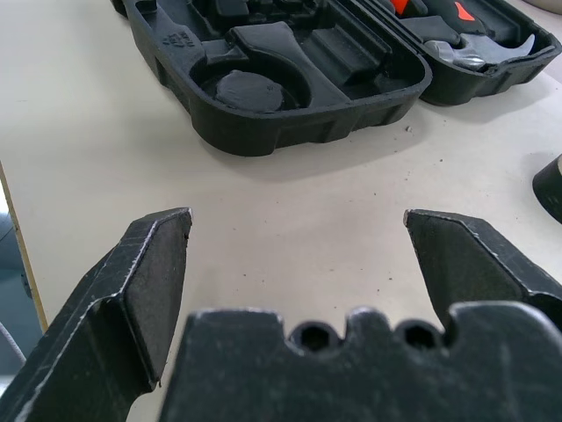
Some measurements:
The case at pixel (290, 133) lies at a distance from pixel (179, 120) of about 57 millimetres.
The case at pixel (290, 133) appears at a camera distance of 152 millimetres.
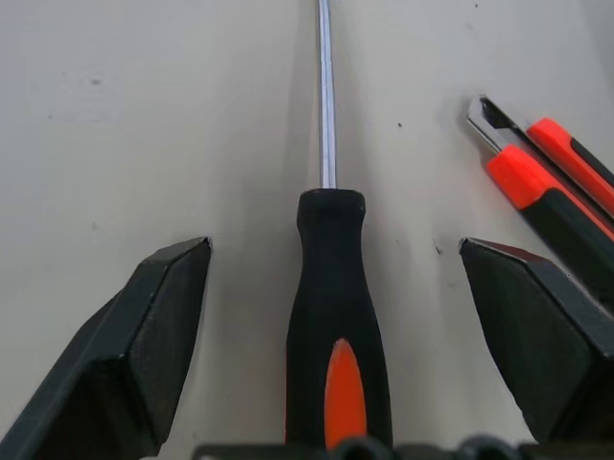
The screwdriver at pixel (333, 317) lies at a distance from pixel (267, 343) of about 22 millimetres.
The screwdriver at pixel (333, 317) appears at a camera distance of 86 millimetres.
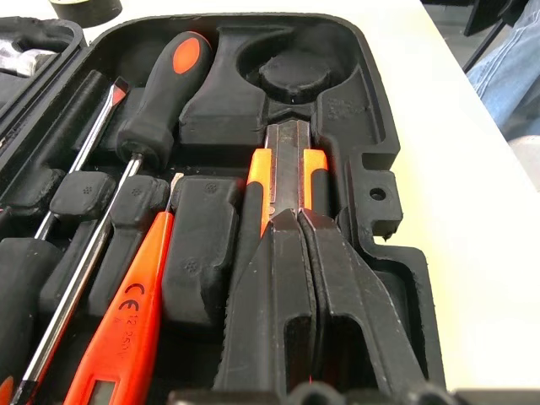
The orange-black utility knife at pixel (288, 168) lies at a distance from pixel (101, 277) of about 71 millimetres.
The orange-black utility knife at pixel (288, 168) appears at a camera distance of 121 millimetres.
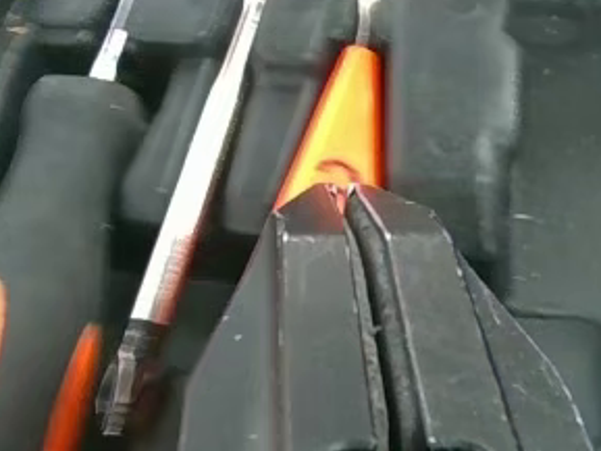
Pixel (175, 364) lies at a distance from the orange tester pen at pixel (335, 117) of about 42 millimetres.
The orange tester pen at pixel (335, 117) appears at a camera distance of 121 millimetres.
